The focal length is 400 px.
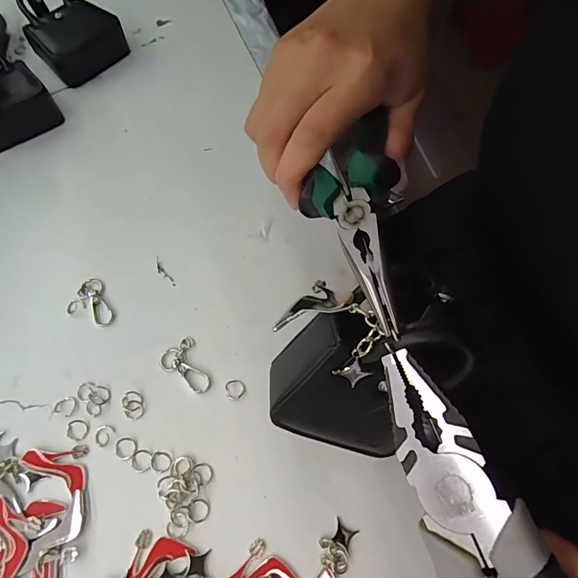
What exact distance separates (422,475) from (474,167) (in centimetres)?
36.0

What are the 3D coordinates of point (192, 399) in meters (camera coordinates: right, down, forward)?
(-0.062, 0.071, 0.258)

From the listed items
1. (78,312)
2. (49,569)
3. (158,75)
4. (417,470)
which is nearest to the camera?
(417,470)

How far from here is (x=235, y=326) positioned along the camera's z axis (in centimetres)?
28.2

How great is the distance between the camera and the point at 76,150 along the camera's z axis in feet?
1.287

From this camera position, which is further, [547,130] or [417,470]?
[547,130]

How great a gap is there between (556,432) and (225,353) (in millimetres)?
329

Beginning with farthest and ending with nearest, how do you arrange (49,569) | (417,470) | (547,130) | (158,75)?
(158,75) > (547,130) > (49,569) > (417,470)

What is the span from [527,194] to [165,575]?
1.464ft

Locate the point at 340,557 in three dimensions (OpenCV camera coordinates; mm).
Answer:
(28, 147, 219)

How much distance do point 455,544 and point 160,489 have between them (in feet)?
0.548

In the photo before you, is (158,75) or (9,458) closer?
(9,458)

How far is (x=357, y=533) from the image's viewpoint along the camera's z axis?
0.738ft

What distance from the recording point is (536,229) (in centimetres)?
41.9

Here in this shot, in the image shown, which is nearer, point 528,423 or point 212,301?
point 212,301

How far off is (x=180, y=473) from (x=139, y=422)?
0.042 metres

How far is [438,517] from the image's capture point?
0.142 m

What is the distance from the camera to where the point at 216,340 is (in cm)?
27.7

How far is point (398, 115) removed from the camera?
0.205 metres

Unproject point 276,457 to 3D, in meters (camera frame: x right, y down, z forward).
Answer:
(-0.008, 0.103, 0.244)

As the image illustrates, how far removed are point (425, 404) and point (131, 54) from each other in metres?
0.447

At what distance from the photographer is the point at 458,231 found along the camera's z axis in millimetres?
439

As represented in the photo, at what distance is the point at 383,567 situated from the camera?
0.219 metres
